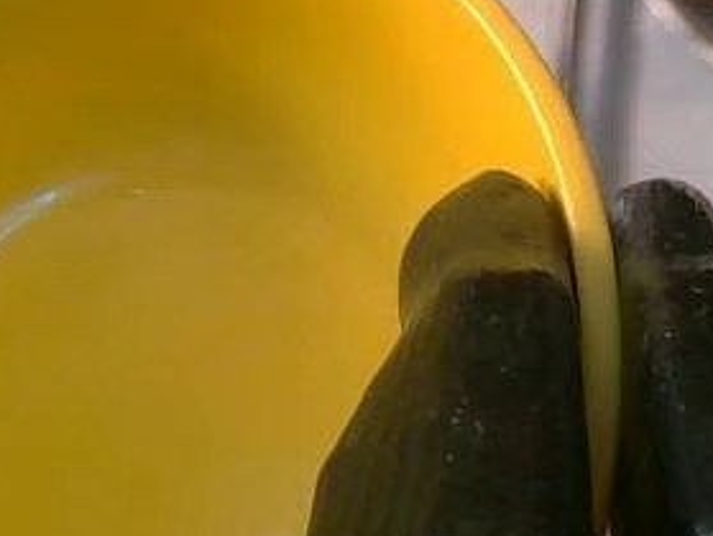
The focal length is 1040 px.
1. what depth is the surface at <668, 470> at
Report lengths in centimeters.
6.1 cm
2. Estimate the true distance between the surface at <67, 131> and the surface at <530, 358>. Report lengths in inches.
3.8 in
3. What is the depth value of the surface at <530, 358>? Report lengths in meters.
0.065 m
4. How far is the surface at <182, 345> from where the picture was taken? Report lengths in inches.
5.5 in
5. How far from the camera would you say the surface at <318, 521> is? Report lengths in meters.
0.063 m
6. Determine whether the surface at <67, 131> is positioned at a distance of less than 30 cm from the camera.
Yes
